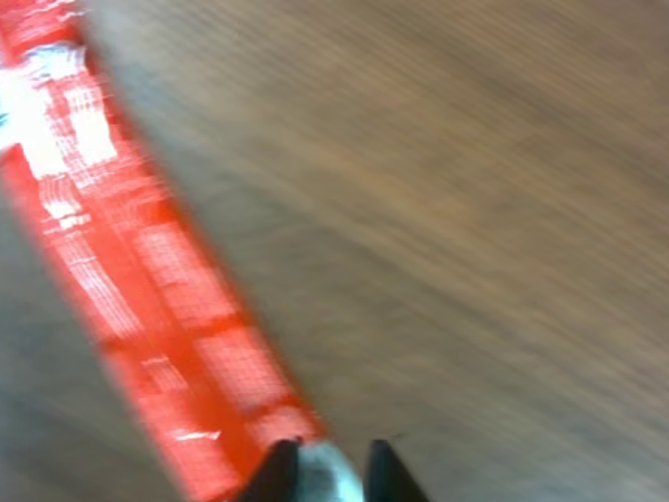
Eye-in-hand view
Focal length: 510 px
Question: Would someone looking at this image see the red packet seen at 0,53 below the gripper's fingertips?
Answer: No.

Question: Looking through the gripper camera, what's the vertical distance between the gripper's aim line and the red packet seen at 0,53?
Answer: Up 71 mm.

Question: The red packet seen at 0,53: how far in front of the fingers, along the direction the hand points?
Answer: 44 mm.

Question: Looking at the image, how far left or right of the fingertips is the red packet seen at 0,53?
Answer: Left 71 mm.

